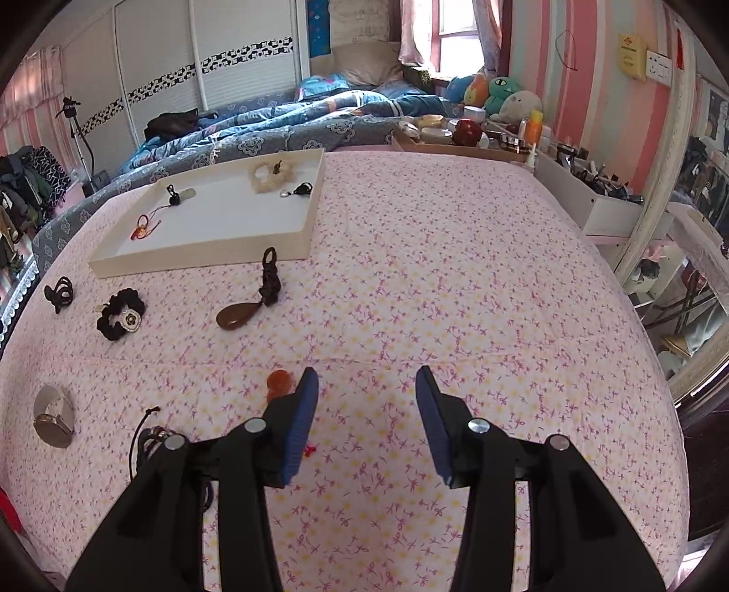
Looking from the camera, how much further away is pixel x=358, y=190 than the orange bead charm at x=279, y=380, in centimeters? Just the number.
18.3
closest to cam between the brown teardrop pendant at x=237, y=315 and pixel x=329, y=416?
pixel x=329, y=416
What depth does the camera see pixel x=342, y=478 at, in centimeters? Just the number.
14.1
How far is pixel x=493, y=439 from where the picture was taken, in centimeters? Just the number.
6.8
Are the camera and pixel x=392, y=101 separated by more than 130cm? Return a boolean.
False
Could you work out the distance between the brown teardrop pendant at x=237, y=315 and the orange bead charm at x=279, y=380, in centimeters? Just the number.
7.3
